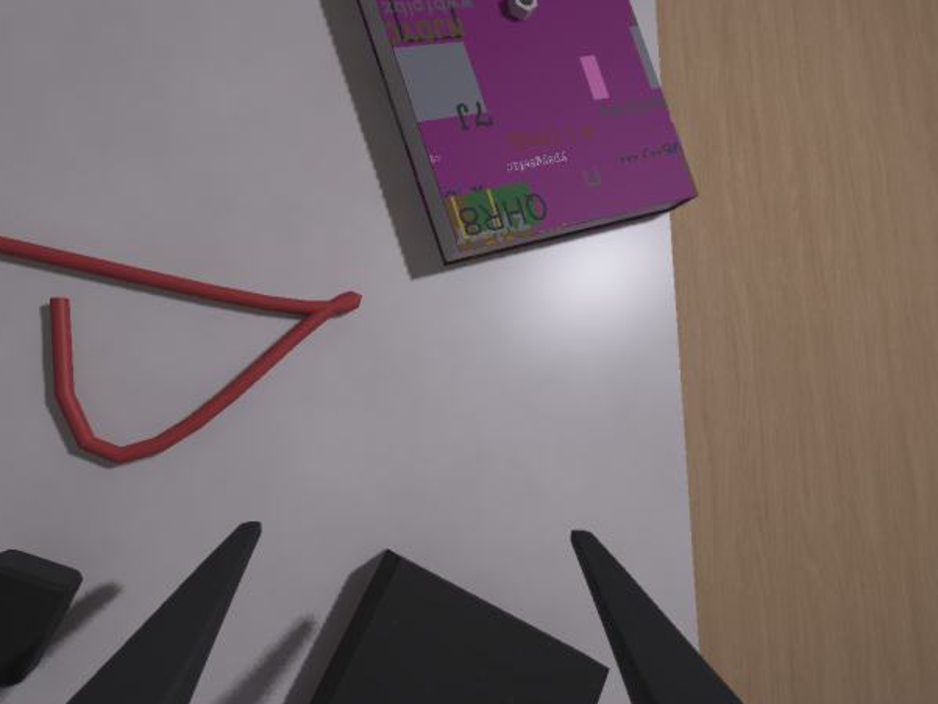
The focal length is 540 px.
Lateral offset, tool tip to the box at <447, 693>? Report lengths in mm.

13 mm right

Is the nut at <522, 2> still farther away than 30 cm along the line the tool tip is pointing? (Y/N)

N

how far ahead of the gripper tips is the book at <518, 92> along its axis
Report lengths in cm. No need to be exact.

About 16 cm

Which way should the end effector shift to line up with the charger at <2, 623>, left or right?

Left

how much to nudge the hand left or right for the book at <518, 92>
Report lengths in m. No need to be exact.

0.05 m right

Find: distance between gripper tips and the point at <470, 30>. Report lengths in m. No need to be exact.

About 0.25 m

